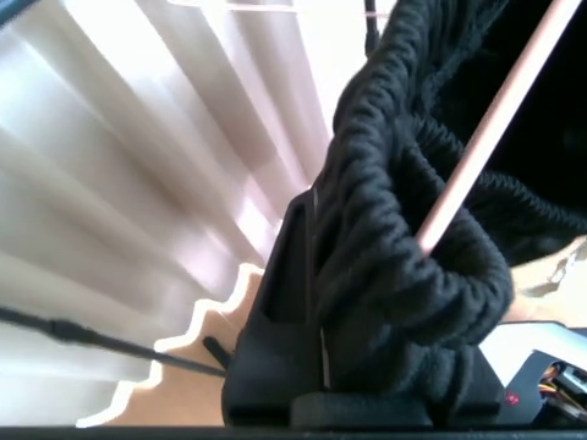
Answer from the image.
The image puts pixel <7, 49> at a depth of 0.6 m.
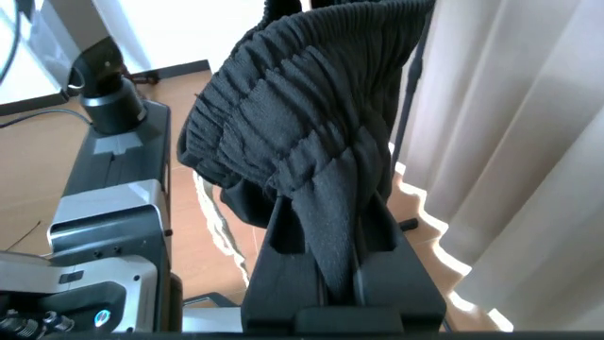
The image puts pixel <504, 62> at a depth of 0.8 m.
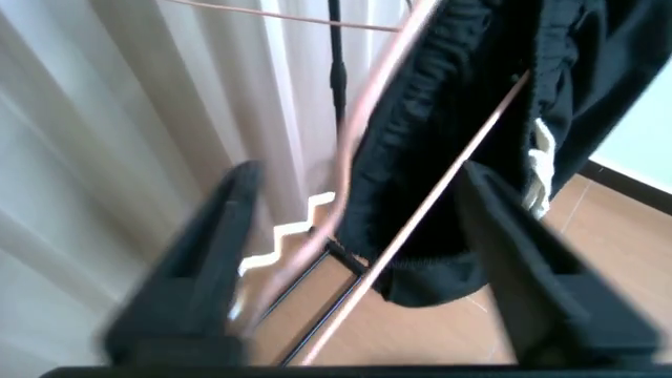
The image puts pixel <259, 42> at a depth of 0.8 m.
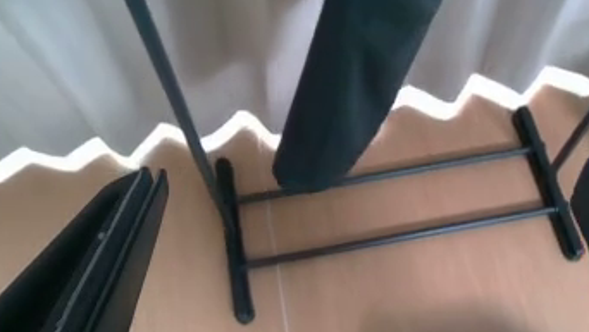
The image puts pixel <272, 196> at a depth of 1.4 m.
